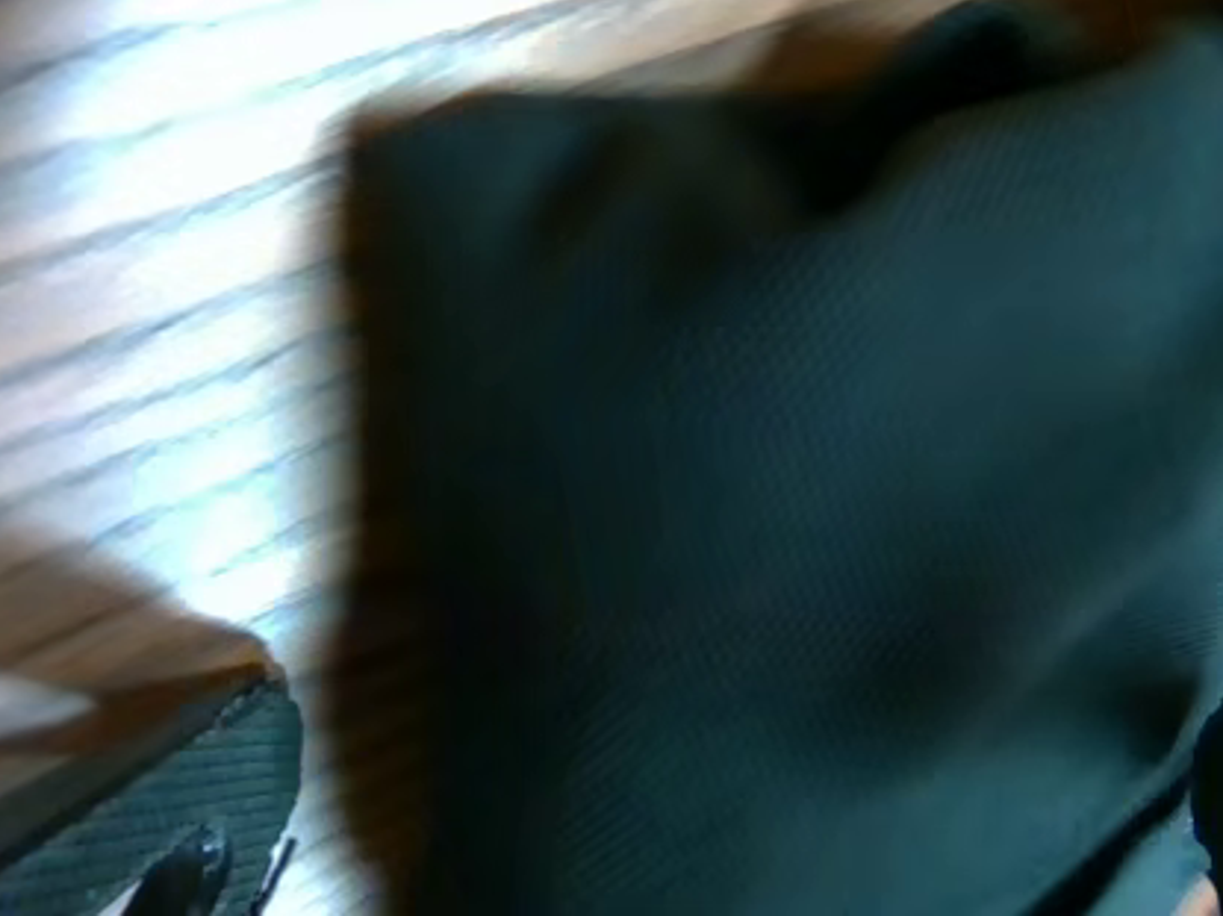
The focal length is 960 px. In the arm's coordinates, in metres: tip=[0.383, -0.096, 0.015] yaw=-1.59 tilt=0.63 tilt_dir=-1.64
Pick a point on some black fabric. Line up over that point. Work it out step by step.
Black fabric: at (959, 375)
Where the gripper would land: (707, 692)
Offset right in the picture ≈ 0.036 m
Offset up in the picture ≈ 0.026 m
Picture right, in the arm's axes = (cos(yaw), sin(yaw)) = (cos(-1.59), sin(-1.59)) = (-0.019, -1.000)
Picture up, in the arm's axes = (-sin(yaw), cos(yaw)) = (1.000, -0.019)
Move = offset right × picture right + offset up × picture up = 0.036 × (-0.019, -1.000) + 0.026 × (1.000, -0.019) = (0.025, -0.036) m
Target = tip + move = (0.383, -0.096) + (0.025, -0.036) = (0.408, -0.132) m
Distance to move = √(0.025² + (-0.036)²) = 0.044 m
Lined up to begin with (within 0.02 m)? 0.044 ≥ 0.02, so no
